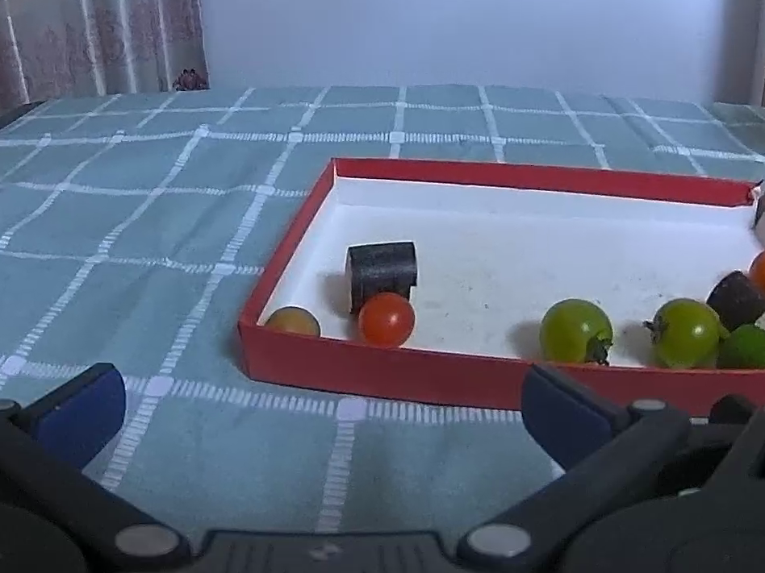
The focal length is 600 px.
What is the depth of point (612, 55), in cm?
100.8
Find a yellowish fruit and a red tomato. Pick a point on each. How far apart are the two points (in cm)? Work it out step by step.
Yellowish fruit: pixel (293, 320), depth ~ 26.7 cm
Red tomato: pixel (387, 320), depth ~ 27.2 cm
Difference in the image plane ~ 4.3 cm
Depth difference = 27.2 - 26.7 = 0.5 cm
Total distance = sqrt(difference in the image plane**2 + depth difference**2) = sqrt(4.3**2 + 0.5**2) = 4.3 cm
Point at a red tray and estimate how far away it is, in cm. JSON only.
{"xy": [422, 379], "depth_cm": 24.1}
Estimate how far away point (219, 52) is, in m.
1.351
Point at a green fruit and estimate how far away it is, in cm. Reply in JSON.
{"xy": [758, 348], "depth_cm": 21.3}
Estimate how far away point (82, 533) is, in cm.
6.1
